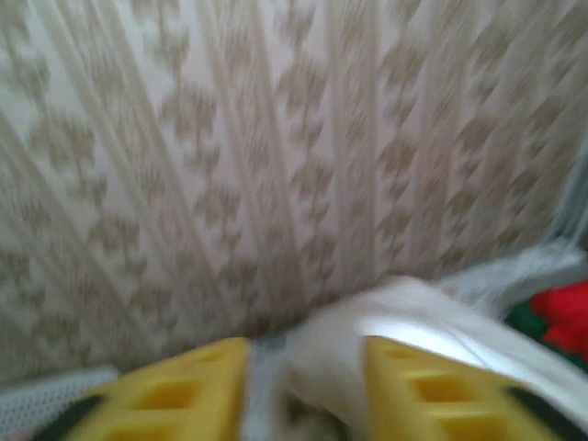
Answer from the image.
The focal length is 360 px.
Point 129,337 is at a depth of 586mm.
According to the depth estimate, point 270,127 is 461mm from the camera.
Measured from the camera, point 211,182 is 478mm away.
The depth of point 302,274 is 630mm.
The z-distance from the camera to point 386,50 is 451mm.
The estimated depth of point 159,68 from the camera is 383mm.
